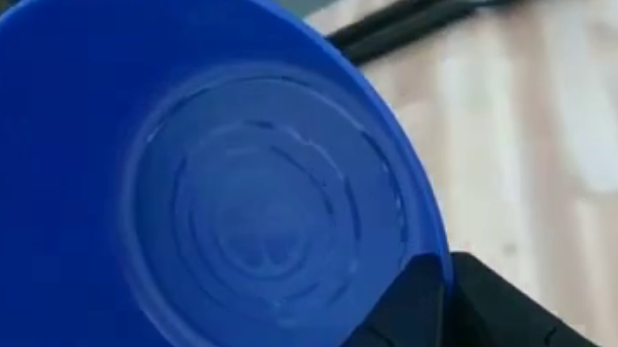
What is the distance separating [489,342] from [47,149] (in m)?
0.127

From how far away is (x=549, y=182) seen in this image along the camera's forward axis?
0.425m

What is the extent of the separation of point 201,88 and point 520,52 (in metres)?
0.465

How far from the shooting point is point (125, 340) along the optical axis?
0.161 meters

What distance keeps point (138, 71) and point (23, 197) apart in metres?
0.045

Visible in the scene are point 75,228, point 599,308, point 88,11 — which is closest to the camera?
point 88,11

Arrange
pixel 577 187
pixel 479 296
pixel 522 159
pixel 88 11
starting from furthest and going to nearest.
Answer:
pixel 522 159 → pixel 577 187 → pixel 88 11 → pixel 479 296

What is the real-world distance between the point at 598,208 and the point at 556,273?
59 mm

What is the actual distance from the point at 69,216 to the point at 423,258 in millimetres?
105

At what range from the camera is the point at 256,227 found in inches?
6.08

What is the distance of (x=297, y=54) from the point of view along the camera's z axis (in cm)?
13.2

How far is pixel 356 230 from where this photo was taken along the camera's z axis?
0.469ft

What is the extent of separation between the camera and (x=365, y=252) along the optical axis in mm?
143

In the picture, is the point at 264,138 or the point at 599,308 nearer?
the point at 264,138

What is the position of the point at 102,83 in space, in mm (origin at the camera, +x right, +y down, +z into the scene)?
(-51, -22, 149)

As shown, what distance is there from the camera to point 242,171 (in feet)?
0.504

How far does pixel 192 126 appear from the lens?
6.13 inches

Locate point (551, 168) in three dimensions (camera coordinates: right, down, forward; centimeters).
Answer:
(19.7, -0.4, 43.2)

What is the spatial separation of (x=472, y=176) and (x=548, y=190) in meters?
0.075

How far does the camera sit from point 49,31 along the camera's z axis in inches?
5.43

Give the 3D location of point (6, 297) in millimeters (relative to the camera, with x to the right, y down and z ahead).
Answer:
(-75, 31, 151)

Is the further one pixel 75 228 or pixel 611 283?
pixel 611 283

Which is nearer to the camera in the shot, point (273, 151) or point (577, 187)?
point (273, 151)
